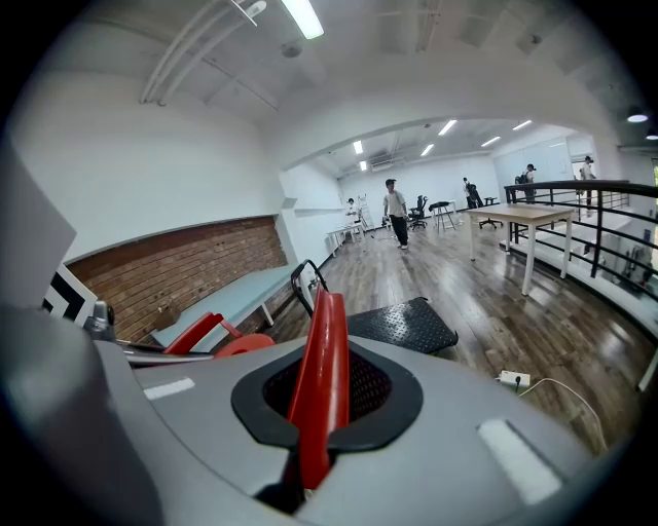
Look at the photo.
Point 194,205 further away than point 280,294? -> nope
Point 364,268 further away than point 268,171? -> yep
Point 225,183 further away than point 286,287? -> nope
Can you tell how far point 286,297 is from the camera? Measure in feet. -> 7.6
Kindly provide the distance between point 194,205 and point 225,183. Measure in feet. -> 1.7
